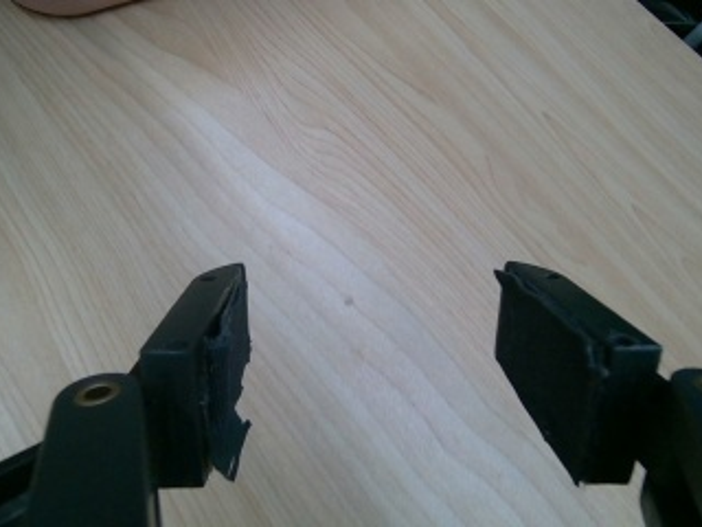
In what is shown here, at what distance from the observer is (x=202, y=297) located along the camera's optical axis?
0.08m

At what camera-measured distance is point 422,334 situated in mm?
209

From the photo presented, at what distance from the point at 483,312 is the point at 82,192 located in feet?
0.60

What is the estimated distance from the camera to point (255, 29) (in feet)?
0.86

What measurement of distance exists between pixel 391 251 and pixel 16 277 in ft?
0.50

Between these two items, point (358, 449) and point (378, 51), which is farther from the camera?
point (378, 51)

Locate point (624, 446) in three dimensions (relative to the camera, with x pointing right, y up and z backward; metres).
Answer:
(0.041, -0.028, -0.073)

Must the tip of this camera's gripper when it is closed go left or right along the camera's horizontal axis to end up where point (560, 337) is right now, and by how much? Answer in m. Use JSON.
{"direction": "right", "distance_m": 0.030}

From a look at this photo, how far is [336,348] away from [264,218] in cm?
6.6

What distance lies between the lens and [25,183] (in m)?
0.19

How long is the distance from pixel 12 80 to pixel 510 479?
0.28 m

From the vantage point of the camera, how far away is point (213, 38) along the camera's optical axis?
252mm

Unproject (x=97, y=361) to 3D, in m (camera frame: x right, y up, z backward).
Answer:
(-0.092, -0.035, -0.169)

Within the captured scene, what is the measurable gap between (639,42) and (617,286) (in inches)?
8.93

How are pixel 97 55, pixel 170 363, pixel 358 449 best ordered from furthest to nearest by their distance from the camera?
pixel 97 55
pixel 358 449
pixel 170 363

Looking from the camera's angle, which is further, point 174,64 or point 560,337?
point 174,64

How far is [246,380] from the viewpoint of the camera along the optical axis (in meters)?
0.18

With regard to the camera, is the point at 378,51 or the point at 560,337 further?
the point at 378,51

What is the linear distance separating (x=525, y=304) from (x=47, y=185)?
19.2 centimetres

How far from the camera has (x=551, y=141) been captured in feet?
0.95

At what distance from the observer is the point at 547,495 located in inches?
7.60

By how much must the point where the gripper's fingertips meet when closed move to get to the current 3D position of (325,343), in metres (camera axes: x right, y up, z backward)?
(-0.015, -0.026, -0.083)

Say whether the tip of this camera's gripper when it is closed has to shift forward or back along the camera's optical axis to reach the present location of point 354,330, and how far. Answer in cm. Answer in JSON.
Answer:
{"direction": "forward", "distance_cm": 8.9}

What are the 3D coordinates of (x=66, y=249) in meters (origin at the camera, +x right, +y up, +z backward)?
(-0.112, 0.006, -0.183)

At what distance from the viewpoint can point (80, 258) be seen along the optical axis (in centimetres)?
18.2

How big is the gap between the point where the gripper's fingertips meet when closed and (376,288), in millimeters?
101

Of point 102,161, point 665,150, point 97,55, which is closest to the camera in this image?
point 102,161
